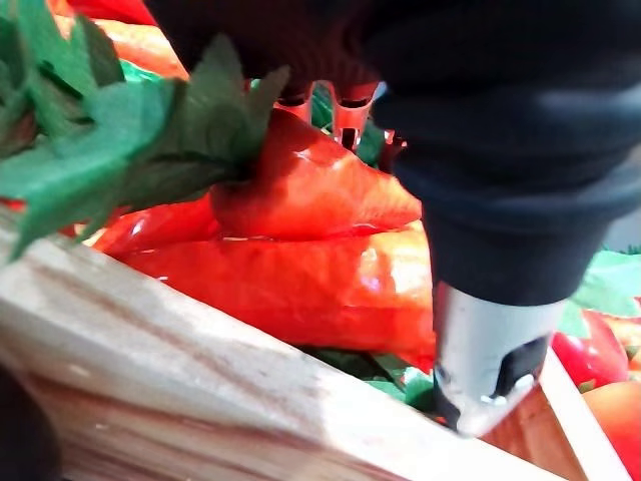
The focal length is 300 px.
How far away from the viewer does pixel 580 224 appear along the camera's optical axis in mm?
63

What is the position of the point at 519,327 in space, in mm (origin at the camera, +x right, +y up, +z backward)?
(49, -20, -79)

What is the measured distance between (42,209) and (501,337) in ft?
0.432

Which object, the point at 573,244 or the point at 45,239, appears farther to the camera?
the point at 45,239

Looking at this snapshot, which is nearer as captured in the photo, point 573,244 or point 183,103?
point 573,244

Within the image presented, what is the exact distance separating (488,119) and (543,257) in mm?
34

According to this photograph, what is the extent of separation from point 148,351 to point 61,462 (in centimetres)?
6.6

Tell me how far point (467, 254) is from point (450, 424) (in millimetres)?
45

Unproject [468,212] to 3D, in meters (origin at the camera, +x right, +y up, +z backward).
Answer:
(0.030, 0.008, -0.066)

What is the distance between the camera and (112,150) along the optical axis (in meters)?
0.088

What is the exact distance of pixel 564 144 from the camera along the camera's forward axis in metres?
0.052

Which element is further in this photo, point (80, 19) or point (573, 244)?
point (80, 19)

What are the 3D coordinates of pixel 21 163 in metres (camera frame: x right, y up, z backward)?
(-0.091, 0.025, -0.088)

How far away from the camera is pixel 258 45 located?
3.48 inches

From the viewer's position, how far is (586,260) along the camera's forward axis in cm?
7.1

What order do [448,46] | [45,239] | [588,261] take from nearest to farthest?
[448,46] → [588,261] → [45,239]

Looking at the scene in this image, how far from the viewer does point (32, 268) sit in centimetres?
9.3

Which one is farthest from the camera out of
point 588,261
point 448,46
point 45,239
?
point 45,239

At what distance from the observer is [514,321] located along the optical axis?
0.256 feet

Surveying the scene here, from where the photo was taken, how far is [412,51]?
56 mm

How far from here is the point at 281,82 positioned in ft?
0.321
